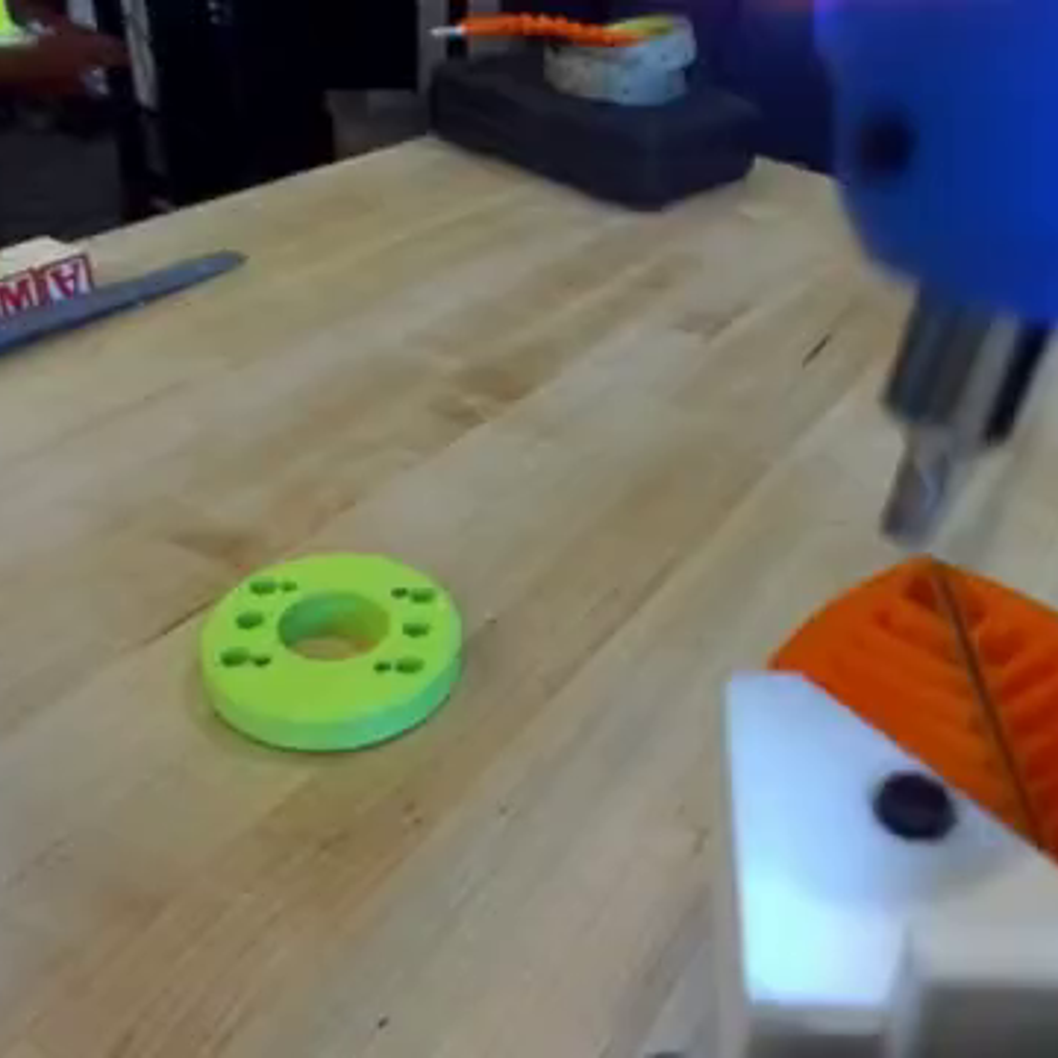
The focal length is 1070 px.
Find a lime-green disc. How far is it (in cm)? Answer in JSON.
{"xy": [336, 630], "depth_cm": 40.2}
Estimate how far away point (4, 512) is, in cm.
44.1
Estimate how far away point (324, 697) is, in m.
0.36
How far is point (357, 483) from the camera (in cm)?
48.7
